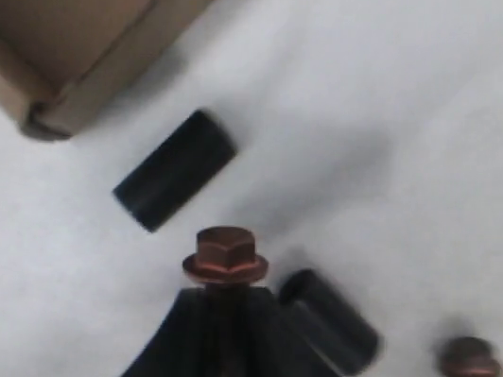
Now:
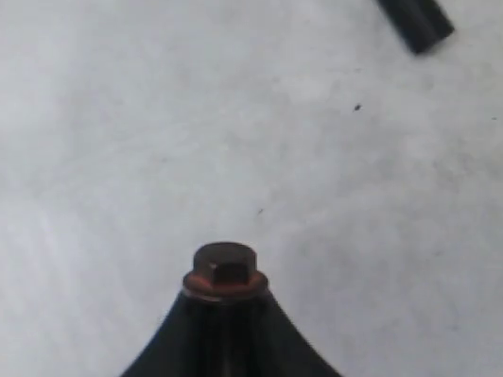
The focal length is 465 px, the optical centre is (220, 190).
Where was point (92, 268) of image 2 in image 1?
out of view
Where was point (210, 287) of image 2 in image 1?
on the gripper
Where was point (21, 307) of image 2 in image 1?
out of view
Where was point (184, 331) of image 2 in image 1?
on the gripper
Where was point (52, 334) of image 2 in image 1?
out of view
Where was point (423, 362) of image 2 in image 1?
out of view
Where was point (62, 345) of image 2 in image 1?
out of view
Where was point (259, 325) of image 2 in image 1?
on the gripper
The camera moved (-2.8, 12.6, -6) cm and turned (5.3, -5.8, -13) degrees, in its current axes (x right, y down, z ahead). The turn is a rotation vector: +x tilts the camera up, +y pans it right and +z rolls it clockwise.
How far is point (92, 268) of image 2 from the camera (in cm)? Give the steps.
In image 1: out of view, so can't triangulate
Depth ~ 21.7 cm
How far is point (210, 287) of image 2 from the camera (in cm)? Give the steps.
In image 1: it moves with the camera, so can't triangulate
Depth ~ 9.9 cm
